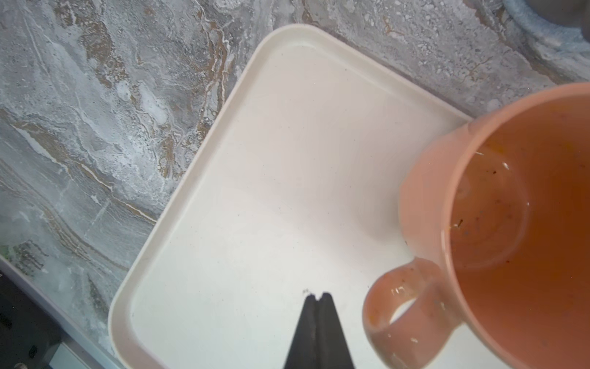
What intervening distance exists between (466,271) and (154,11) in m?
0.30

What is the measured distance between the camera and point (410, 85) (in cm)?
15.4

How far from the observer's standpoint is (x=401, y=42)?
16.9 cm

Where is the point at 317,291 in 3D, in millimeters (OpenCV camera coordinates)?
(17, 72, 183)

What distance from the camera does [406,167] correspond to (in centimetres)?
16.7

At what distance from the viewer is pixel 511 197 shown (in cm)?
14.6

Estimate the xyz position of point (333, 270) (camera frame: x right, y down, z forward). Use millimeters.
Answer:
(29, 57, 180)

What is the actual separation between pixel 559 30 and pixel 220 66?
0.24m

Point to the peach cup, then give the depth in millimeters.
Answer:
(534, 219), 139 millimeters

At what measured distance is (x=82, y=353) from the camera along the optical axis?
0.755 ft

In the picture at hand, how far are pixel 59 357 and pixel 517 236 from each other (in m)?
0.36

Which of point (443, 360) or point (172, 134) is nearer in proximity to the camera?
point (443, 360)

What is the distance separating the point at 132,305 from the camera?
0.21 meters

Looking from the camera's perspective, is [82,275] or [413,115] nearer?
[413,115]

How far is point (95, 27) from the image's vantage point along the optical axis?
0.23 metres

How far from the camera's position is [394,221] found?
0.557 ft

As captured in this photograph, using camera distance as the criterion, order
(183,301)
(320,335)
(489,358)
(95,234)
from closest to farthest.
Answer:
(320,335) < (489,358) < (183,301) < (95,234)
